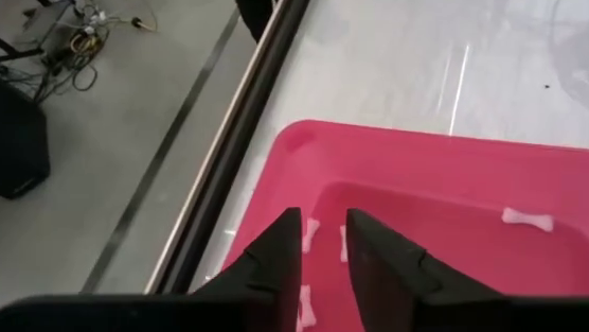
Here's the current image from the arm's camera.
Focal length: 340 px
**Question:** Is the separation between point (102, 189) and the camera under 90 centimetres?
**Answer:** Nope.

**Question:** Could you estimate how far point (217, 191) is from the camera?
**Answer:** 28.0 centimetres.

**Question:** Now find how far point (338, 143) is from point (339, 112).
**Answer:** 8.0 centimetres.

**Question:** How far off is point (316, 286) from whoever took this picture?
**Answer:** 22.3 centimetres.

